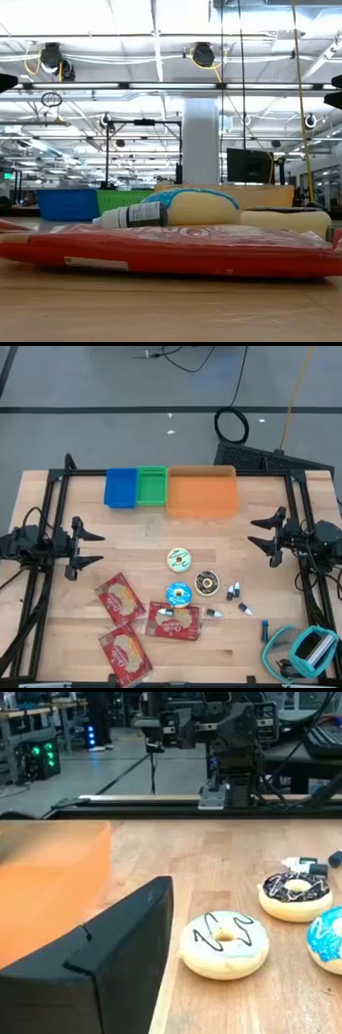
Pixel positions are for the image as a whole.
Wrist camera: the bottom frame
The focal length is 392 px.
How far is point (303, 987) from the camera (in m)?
0.332
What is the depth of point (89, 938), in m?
0.070
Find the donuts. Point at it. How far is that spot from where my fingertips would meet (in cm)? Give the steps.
Where the fingertips would meet: at (264, 889), depth ≈ 11.0 cm
Donuts: at (225, 942), depth ≈ 35.0 cm
Ahead = object depth − fingertip depth = 35.0 − 11.0 = 24.0 cm
Right of the fingertips ≈ -1.3 cm
Down from the fingertips ≈ 9.0 cm
Straight-line distance = √(ahead² + right² + down²) = √(24.0² + (-1.3)² + 9.0²) = 25.7 cm
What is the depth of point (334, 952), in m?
0.336
